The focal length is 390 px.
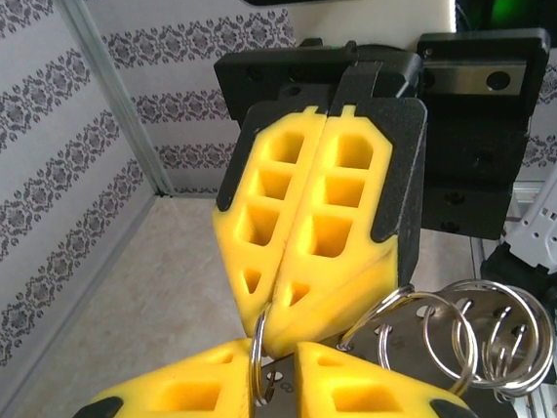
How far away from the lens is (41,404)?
60.6 cm

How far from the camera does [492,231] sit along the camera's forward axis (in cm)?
13.7

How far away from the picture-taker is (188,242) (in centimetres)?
82.6

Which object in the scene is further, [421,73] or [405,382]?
[421,73]

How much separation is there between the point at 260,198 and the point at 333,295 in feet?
0.106

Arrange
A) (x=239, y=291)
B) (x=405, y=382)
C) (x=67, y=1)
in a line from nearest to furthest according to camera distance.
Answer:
1. (x=405, y=382)
2. (x=239, y=291)
3. (x=67, y=1)

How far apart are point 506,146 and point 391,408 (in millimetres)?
90

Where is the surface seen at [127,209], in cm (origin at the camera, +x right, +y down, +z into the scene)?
(-36.6, 0.1, 92.3)

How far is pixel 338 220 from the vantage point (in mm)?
94

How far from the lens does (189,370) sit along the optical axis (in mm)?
73

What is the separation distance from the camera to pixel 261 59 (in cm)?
12.9

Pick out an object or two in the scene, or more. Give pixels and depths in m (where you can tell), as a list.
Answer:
- keyring (258, 356)
- keys (435, 325): 0.096 m

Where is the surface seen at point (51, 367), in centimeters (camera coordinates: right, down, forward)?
(-40.0, 27.9, 65.6)

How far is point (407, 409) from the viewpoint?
0.062 meters

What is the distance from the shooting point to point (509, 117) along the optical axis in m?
0.117

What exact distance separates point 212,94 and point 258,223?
2.486ft

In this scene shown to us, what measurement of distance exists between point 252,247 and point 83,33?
0.844 metres

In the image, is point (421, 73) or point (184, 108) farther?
point (184, 108)
